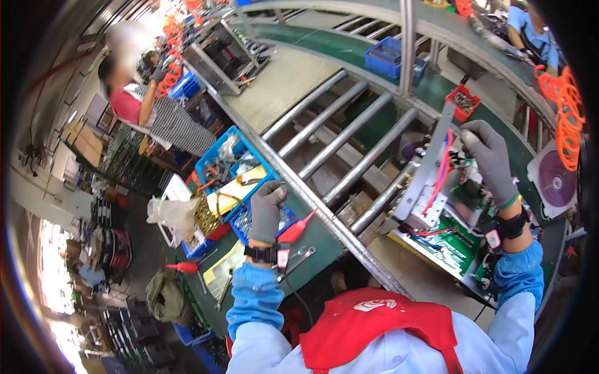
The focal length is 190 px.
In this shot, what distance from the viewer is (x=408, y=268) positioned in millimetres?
509

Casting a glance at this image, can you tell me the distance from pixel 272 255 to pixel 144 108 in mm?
1034

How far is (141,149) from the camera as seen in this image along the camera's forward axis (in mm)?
1526

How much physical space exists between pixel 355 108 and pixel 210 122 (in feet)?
4.481

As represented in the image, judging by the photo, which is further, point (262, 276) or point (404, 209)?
point (262, 276)

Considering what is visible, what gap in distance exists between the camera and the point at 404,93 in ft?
2.319

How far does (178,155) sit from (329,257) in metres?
1.788

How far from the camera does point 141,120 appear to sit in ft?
2.412

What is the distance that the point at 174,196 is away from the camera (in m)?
0.879

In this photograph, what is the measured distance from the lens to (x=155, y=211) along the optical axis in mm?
523

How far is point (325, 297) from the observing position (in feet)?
3.931

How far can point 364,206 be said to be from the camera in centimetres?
92.7

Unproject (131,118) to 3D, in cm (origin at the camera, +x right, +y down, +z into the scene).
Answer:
(-94.5, -36.1, 69.9)

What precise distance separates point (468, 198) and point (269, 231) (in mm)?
449

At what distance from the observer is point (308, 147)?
1308 mm

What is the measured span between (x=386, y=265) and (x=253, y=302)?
0.446 meters

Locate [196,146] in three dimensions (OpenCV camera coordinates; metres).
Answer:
(-0.712, -0.247, 1.157)

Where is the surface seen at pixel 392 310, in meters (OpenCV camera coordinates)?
(0.138, 0.194, 0.219)

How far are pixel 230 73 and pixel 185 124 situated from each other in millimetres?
447
